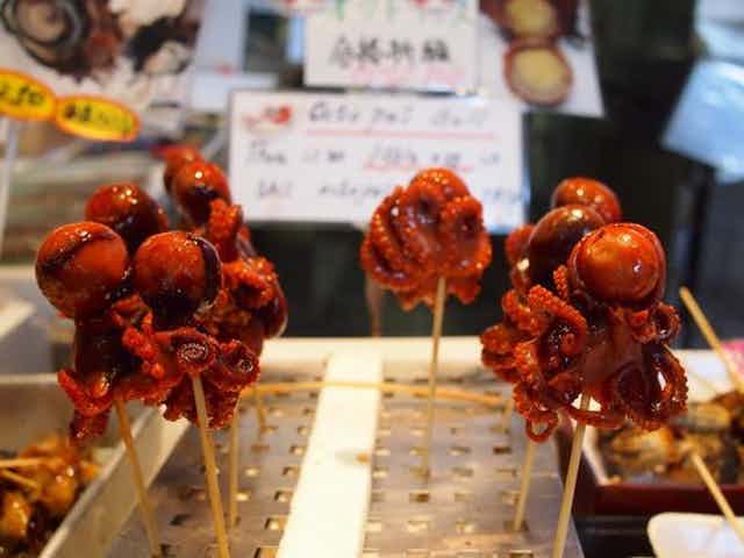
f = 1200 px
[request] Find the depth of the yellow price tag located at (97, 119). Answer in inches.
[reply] It's about 31.3 in away.
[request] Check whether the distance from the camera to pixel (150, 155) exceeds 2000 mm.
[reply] nope
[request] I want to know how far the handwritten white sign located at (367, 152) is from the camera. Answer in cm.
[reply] Depth: 82.5 cm.
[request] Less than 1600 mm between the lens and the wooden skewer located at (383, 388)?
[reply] yep
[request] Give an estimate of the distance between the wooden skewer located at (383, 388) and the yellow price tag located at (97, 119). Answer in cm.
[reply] Around 26.7 cm.
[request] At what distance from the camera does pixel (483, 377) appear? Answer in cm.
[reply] About 77.3 cm.
